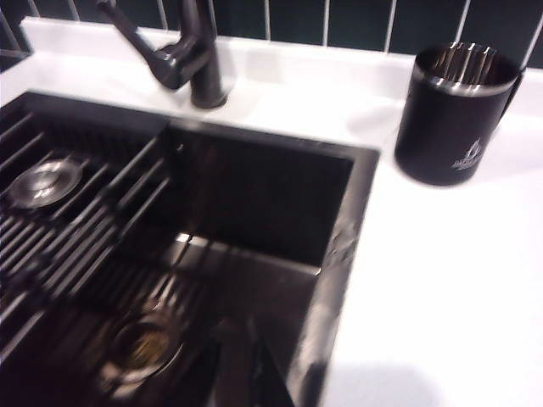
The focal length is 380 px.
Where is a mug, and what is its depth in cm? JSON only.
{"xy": [453, 119], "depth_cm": 32.6}
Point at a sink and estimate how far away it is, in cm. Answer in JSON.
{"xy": [255, 195], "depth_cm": 50.1}
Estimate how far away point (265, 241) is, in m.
0.56
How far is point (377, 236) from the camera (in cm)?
34.6
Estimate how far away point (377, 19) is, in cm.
45.5
